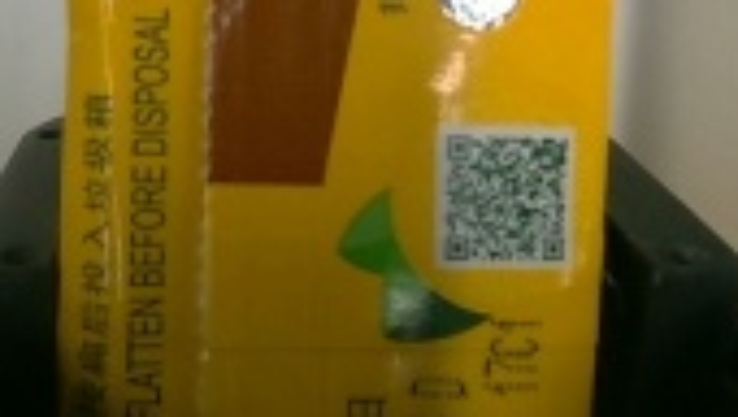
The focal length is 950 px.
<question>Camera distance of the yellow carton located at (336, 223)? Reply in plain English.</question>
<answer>Looks like 2.8 in.</answer>
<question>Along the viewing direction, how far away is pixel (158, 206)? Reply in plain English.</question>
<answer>Roughly 2.8 in.</answer>
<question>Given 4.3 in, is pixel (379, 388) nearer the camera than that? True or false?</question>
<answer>true</answer>
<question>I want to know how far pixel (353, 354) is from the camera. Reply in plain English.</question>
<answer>Its depth is about 2.9 in.</answer>
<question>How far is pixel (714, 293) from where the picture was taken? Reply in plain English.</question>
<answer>Close to 3.1 in.</answer>
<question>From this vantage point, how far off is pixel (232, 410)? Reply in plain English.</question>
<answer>I'd say 2.9 in.</answer>
